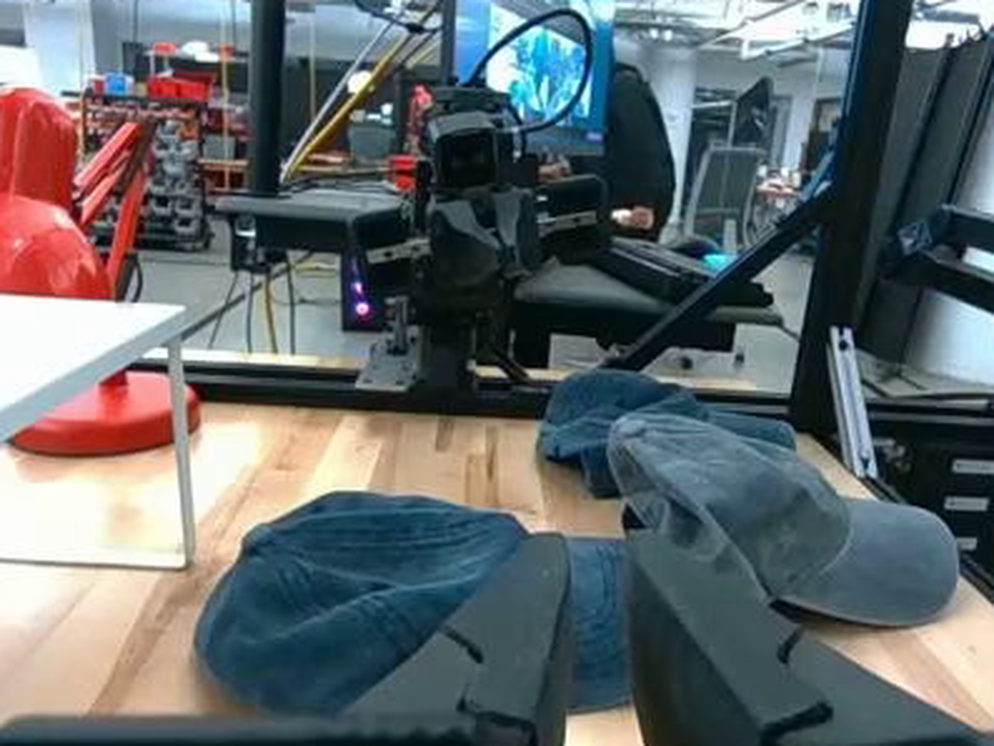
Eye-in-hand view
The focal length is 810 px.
> Is the hat @ <852, 559> less than 0.29 metres away from the gripper tips or not?
Nope
